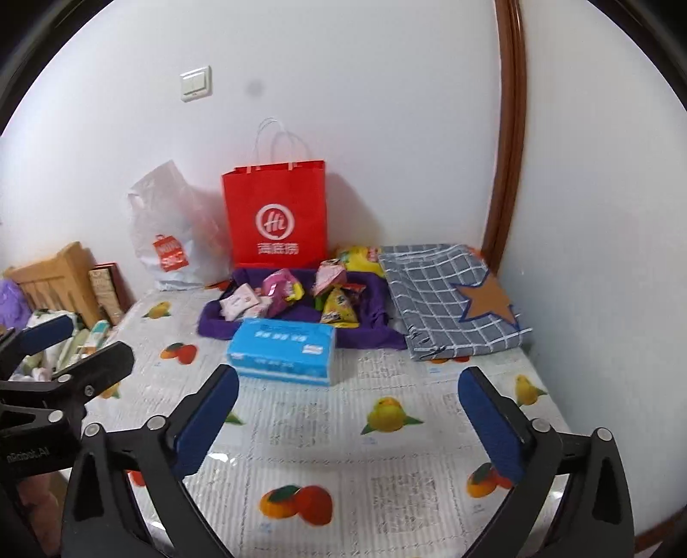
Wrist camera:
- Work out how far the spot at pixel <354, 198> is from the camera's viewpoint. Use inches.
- Looks like 25.1 inches.
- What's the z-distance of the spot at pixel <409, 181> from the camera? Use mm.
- Close to 615 millimeters.
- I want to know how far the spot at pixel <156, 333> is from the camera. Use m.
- The spot at pixel <156, 333> sits about 0.445 meters away.
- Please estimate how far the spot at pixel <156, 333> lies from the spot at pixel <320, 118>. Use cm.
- It comes to 60.3 centimeters.
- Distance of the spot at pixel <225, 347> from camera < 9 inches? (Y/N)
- N.
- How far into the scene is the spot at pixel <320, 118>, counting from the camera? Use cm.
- Around 52.0 centimeters.
